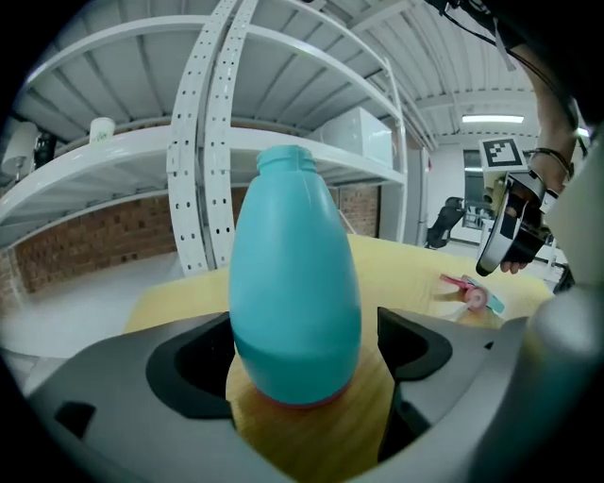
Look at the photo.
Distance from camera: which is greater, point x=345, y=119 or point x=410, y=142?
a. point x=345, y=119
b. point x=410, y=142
b. point x=410, y=142
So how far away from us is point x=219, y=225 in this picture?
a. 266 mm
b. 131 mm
a. 266 mm
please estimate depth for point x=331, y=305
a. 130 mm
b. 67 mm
b. 67 mm
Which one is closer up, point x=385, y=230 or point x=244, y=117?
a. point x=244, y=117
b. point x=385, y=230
a. point x=244, y=117
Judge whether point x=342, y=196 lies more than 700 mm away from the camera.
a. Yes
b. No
a. Yes
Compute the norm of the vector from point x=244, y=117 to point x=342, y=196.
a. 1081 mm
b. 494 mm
a. 1081 mm
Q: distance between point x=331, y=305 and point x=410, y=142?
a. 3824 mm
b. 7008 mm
a. 3824 mm
